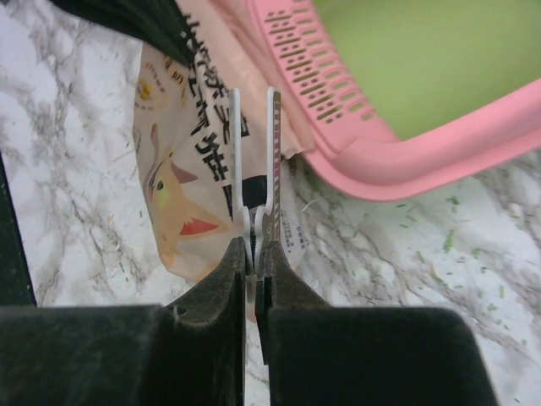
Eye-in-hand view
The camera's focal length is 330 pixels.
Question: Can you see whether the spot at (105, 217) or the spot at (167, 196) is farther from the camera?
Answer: spot at (105, 217)

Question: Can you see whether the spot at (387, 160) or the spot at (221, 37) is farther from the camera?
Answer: spot at (387, 160)

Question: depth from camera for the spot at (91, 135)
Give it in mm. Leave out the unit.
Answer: 386

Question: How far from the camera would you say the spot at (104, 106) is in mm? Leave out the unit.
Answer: 394

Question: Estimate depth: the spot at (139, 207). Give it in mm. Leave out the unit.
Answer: 361

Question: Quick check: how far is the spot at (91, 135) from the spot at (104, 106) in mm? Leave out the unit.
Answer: 39

